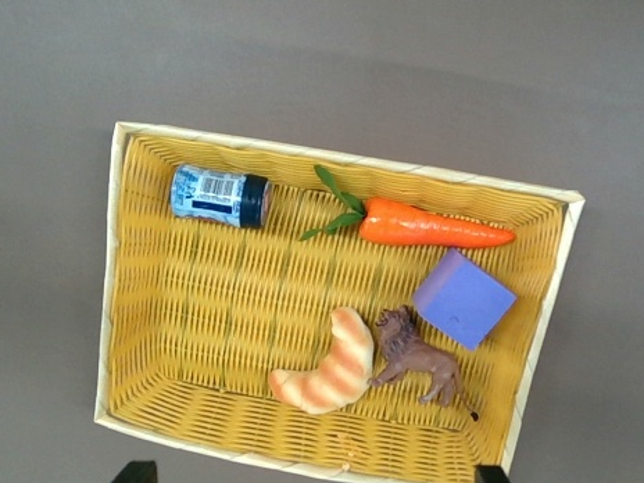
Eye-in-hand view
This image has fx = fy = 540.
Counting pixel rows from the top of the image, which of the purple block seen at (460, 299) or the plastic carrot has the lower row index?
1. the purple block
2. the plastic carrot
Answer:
2. the plastic carrot
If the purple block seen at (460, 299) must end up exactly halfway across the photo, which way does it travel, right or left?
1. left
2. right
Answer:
1. left
